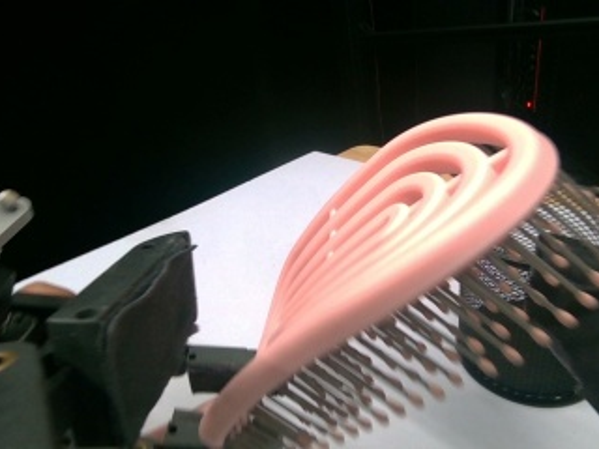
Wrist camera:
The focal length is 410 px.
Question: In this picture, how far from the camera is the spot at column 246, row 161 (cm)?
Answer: 137 centimeters

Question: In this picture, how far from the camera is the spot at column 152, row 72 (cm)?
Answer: 110 centimeters

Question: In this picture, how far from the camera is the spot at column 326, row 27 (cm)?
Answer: 139 centimeters

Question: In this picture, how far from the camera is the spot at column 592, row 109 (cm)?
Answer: 147 centimeters

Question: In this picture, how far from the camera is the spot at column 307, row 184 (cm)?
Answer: 53 centimeters

